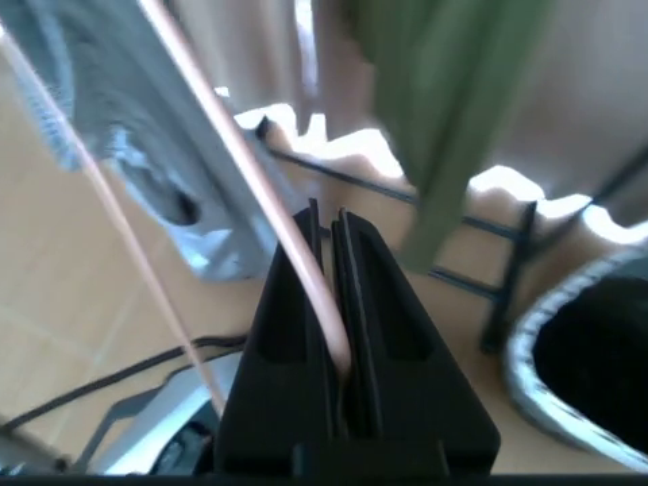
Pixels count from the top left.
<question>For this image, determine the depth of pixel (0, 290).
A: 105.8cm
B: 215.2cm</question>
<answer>A: 105.8cm</answer>
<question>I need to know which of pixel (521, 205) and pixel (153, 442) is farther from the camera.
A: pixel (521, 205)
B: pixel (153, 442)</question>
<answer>A: pixel (521, 205)</answer>
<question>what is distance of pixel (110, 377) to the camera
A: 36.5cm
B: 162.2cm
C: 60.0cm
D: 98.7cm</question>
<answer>D: 98.7cm</answer>
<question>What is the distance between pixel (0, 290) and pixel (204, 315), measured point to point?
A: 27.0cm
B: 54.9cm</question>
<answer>B: 54.9cm</answer>
